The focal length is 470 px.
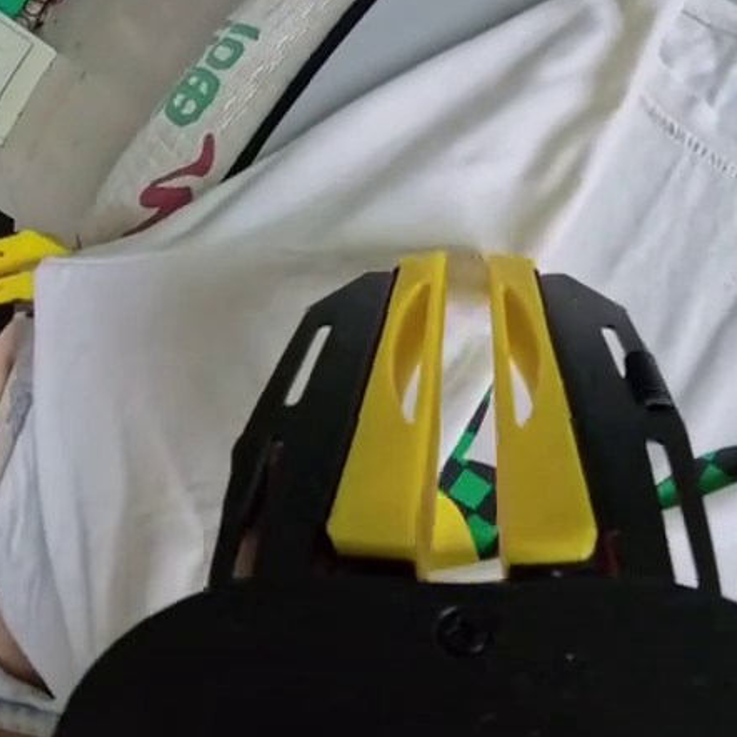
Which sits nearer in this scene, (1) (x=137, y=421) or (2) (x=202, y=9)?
(1) (x=137, y=421)

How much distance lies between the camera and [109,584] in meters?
0.30

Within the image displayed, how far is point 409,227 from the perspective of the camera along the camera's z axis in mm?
231

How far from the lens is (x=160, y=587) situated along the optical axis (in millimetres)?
279

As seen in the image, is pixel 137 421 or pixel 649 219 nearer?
pixel 649 219

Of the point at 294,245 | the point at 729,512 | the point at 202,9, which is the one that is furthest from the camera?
the point at 202,9

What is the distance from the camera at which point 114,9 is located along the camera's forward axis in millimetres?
1389

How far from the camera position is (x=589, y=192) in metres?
0.20

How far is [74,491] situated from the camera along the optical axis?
0.32m

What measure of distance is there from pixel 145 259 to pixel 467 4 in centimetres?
26.7

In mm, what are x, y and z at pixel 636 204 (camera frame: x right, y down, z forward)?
(129, -77, 193)

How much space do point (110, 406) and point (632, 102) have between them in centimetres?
37.7

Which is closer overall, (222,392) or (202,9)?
(222,392)

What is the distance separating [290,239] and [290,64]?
155mm

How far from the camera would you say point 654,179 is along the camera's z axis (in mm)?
189

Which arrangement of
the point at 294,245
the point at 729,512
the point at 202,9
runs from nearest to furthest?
the point at 729,512 → the point at 294,245 → the point at 202,9

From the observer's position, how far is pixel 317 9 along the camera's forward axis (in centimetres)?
30.0

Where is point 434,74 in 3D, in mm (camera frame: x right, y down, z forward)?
(31, -158, 221)

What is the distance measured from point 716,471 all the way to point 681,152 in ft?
0.52

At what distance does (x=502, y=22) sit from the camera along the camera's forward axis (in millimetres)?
217

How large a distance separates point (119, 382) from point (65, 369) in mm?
65

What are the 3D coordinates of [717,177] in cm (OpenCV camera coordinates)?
(17.1, -8.9, 17.5)

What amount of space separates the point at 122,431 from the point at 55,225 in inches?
60.15
